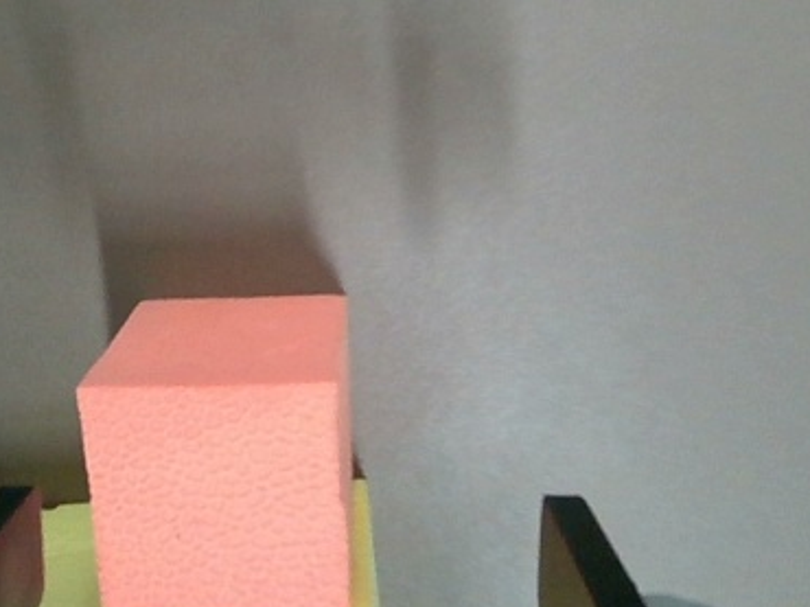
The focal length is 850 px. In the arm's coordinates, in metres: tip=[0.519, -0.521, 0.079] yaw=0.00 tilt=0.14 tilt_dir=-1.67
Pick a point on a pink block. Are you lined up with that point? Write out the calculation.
Pink block: at (215, 404)
Where the gripper would land: (299, 487)
Error right in the image ~ -0.017 m
Error up in the image ~ 0.020 m
Image right, in the arm's axes = (cos(yaw), sin(yaw)) = (cos(0.00), sin(0.00)) = (1.000, 0.000)
Image up, in the arm's axes = (-sin(yaw), cos(yaw)) = (0.000, 1.000)
Move = error right * image right + error up * image up = -0.017 * (1.000, 0.000) + 0.020 * (0.000, 1.000) = (-0.017, 0.020) m
New position = tip + move = (0.519, -0.521) + (-0.017, 0.020) = (0.502, -0.501) m
Length of the move = sqrt((-0.017)**2 + 0.020**2) = 0.026 m
Lined up (within 0.02 m)? 0.026 >= 0.02, so no
